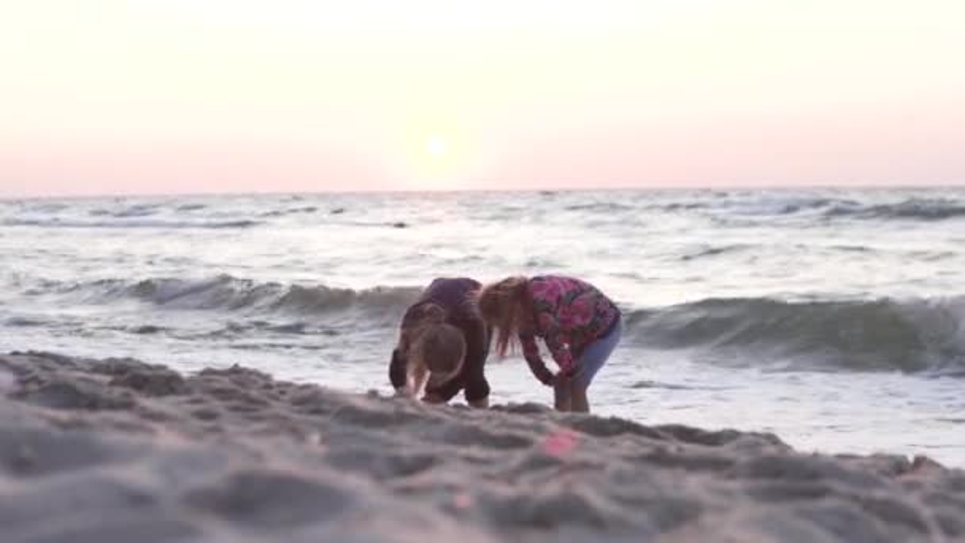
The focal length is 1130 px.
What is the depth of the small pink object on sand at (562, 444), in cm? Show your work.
Edge pixels: (541, 443), (578, 443)
True size ≈ 10.8 cm
Apparent size = 578 - 541 = 37 px
Depth = focal length × true size / apparent size = 1130 × 10.8 / 37 = 329.8 cm
